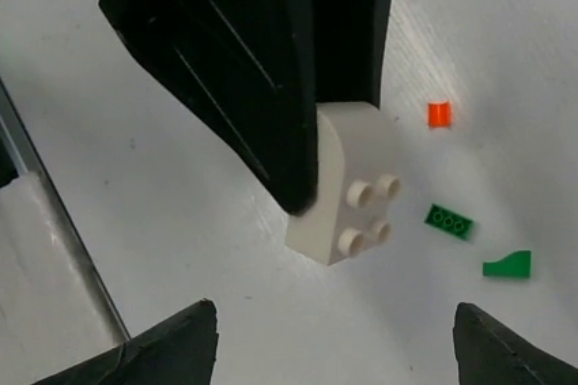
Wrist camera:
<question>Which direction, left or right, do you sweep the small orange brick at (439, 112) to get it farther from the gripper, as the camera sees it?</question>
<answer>Right.</answer>
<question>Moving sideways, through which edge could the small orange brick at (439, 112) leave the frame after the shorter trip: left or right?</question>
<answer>Right.</answer>
